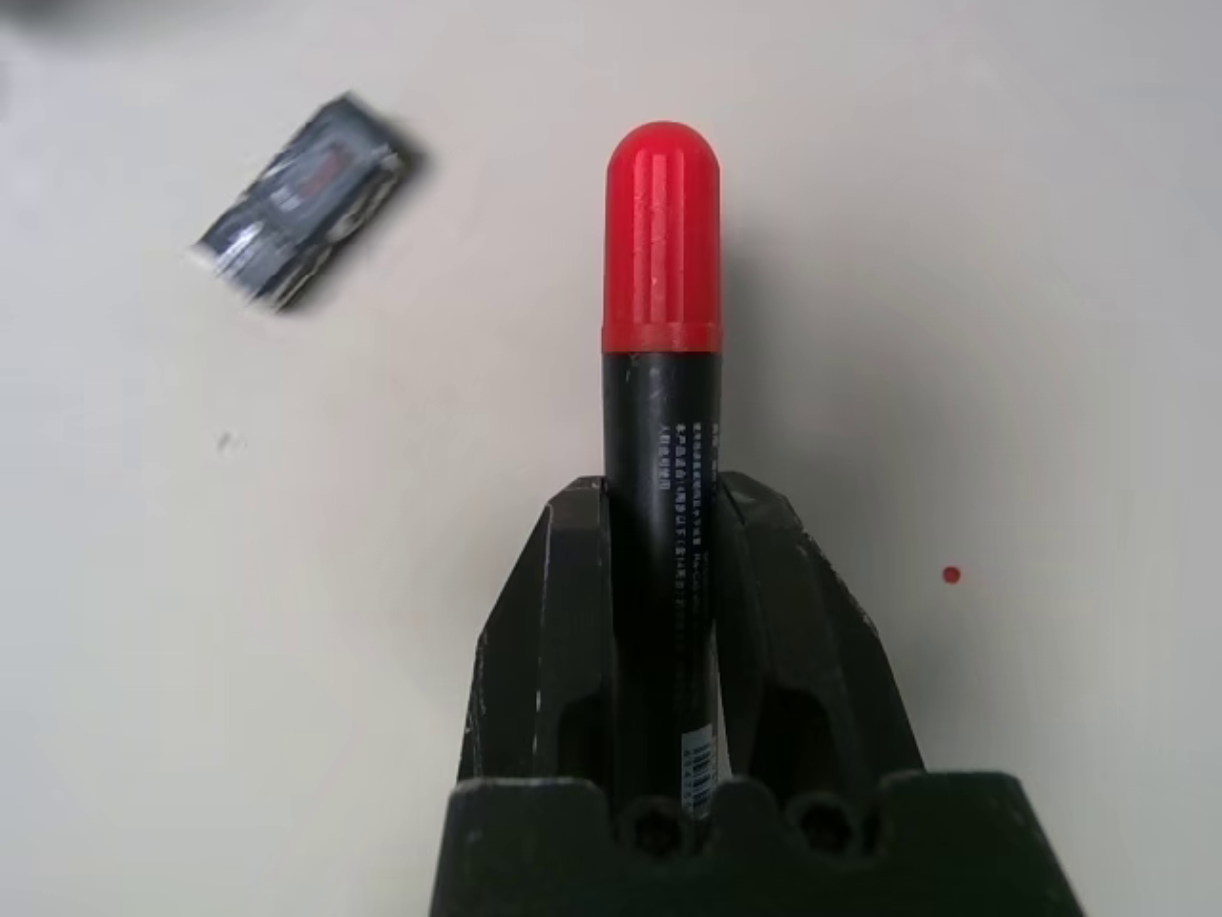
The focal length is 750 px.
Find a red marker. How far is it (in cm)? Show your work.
Position in the image: (661, 325)
Opposite edges: (606, 469), (715, 469)
Size in pixels = 715 - 606 = 109 px
True size ≈ 1.6 cm
Distance = focal length × true size / size in pixels = 750 × 1.6 / 109 = 11.0 cm
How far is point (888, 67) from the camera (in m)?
0.159
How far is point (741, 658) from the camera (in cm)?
9.0
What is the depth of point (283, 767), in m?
0.156
